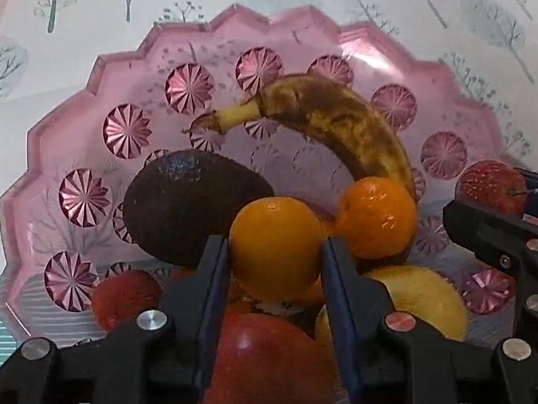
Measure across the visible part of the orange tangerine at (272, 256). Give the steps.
Actual span: about 3.5 cm
Endpoints: (261, 301), (288, 197)
Apparent span = sqrt((288 - 261)^2 + (301 - 197)^2) = 107 px
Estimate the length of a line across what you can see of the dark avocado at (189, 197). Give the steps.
Actual span: about 6.1 cm
Endpoints: (137, 245), (231, 159)
Apparent span = sqrt((231 - 137)^2 + (245 - 159)^2) = 127 px
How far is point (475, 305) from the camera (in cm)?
18.1
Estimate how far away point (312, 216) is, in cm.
12.6
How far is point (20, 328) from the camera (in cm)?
12.8
